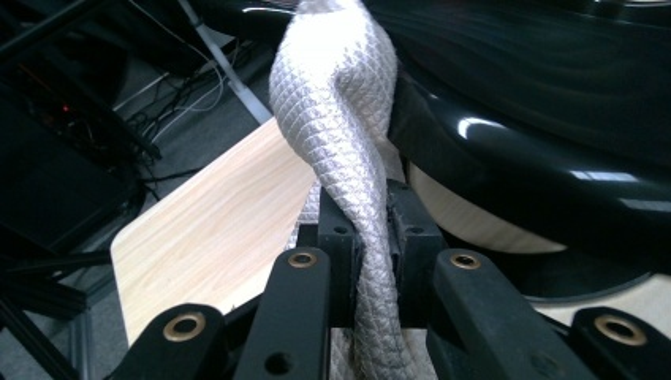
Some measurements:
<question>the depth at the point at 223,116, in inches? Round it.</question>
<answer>66 in.</answer>
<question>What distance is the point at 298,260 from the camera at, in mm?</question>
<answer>75 mm.</answer>
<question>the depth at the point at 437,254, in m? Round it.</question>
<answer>0.08 m.</answer>
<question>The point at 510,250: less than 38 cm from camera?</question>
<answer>Yes.</answer>
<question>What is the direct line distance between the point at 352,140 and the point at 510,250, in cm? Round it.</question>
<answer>24 cm.</answer>
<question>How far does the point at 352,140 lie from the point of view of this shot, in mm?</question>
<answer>93 mm.</answer>
